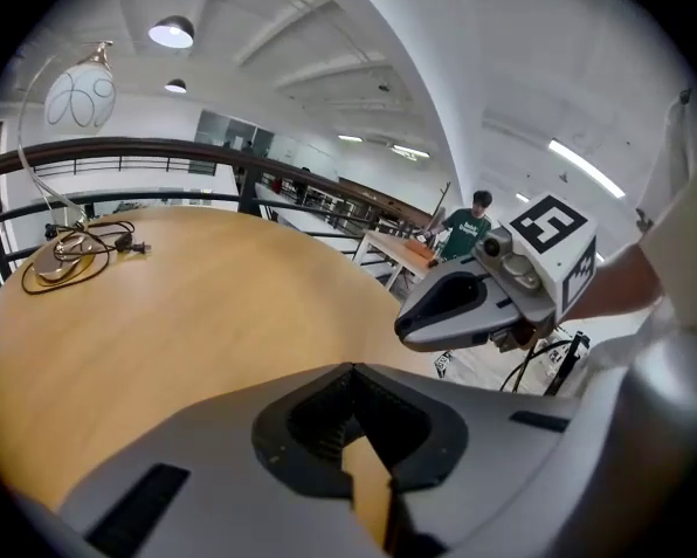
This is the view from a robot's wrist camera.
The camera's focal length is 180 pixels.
> Figure out the depth difference between the spot at [411, 246] and the closer spot at [222, 259]
[A] 1.1 m
[B] 2.3 m
[C] 1.6 m
[D] 0.7 m
[A]
> Find which of the spot at [418, 245] and the spot at [423, 217] lies farther from the camera.
[A] the spot at [418, 245]
[B] the spot at [423, 217]
[B]
> Next, the distance between the spot at [418, 245] and the spot at [222, 259].
[A] 0.6 m
[B] 0.3 m
[C] 1.4 m
[C]
> How far is the spot at [305, 136] from where the picture was taken?
[A] 2.7 m
[B] 15.3 m
[C] 8.6 m
[D] 4.9 m
[D]
> Are the camera and the spot at [291, 319] more than 0.4 m apart?
[A] No
[B] Yes
[A]
> Could you estimate how far the spot at [494, 169] is from the camera?
[A] 1.5 m
[B] 2.2 m
[C] 3.4 m
[D] 1.0 m
[C]
